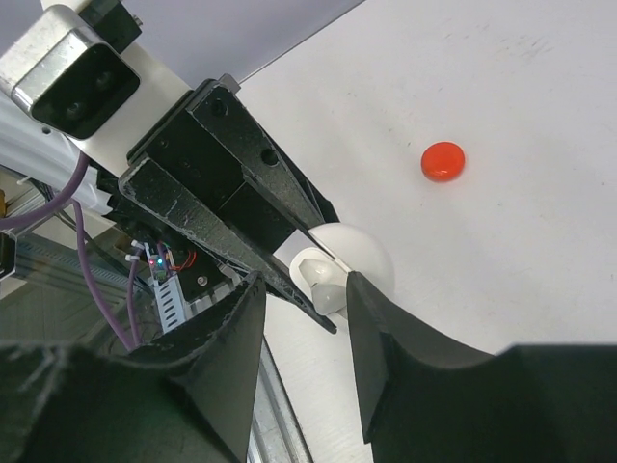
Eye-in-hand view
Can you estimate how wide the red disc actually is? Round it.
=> About 5 cm, judging by the image.
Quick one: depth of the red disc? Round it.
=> The depth is 43 cm.
